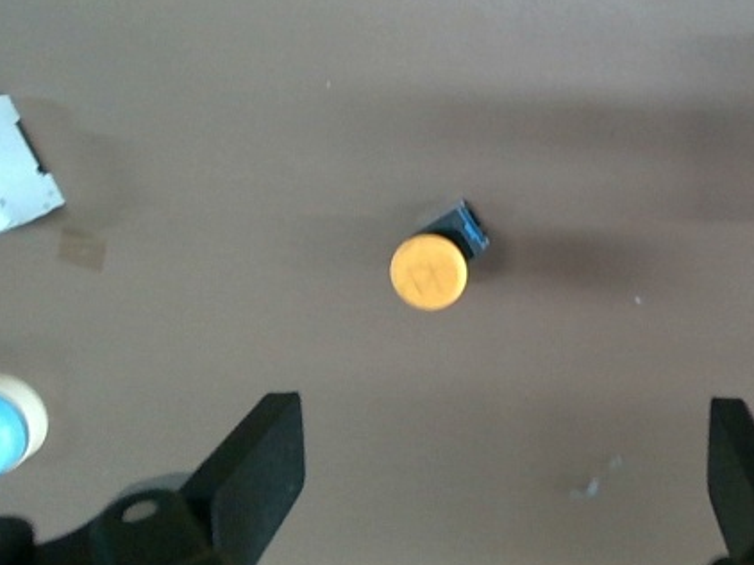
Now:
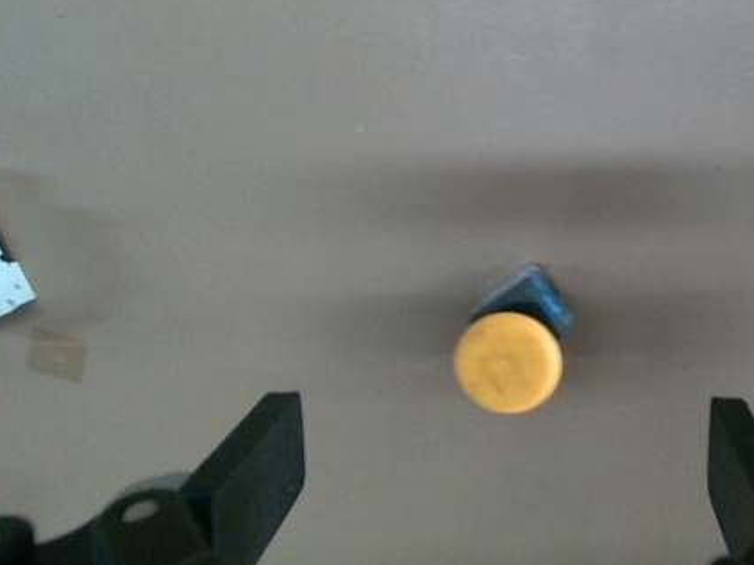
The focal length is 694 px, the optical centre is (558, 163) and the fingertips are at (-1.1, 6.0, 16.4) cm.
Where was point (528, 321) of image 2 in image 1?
[447, 243]
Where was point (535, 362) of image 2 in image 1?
[448, 273]
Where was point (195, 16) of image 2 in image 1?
out of view
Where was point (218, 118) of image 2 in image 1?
[214, 68]
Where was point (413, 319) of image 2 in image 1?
[363, 236]
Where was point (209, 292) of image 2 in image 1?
[204, 207]
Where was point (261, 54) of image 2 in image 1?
[250, 17]
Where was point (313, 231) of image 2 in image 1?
[288, 163]
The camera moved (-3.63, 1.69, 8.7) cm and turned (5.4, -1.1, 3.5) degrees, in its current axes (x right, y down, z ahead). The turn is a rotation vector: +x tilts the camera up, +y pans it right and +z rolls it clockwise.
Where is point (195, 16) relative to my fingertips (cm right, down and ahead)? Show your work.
In image 1: out of view, so can't triangulate
Depth ≈ 32.6 cm
Right of the camera ≈ -17.2 cm
Down from the camera ≈ -7.0 cm
Offset = (right, down, depth) - fingertips = (-17.2, -7.0, 32.6) - (-1.1, 6.0, 16.4) = (-16.1, -13.0, 16.2) cm
Would the fingertips close on that exact spot? no
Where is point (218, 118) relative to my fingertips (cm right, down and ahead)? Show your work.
In image 1: (214, 68)
Lens distortion: small
Without the rotation = (214, 68) rotated by (-5.4, 1.1, -3.5) degrees = (230, 155)
Shift in y = 155 - 118 = 37 px
Pixels from centre = 155 - 163 = -8 px
Depth = (focal length · move down - pixels from centre · move ahead) / shift = (694 · 1.69 - (-8) · 8.7) / 37 = (1172.86 - (-69.6)) / 37 = 1242.46 / 37 = 33.6 cm
Right of the camera = (x - centre x) · depth / focal length = (218 - 558) · 33.6 / 694 = -16.5 cm
Down from the camera = (y - centre y) · depth / focal length = (118 - 163) · 33.6 / 694 = -2.2 cm
Offset = (right, down, depth) - fingertips = (-16.5, -2.2, 33.6) - (-1.1, 6.0, 16.4) = (-15.4, -8.2, 17.2) cm
Would the fingertips close on that exact spot? no
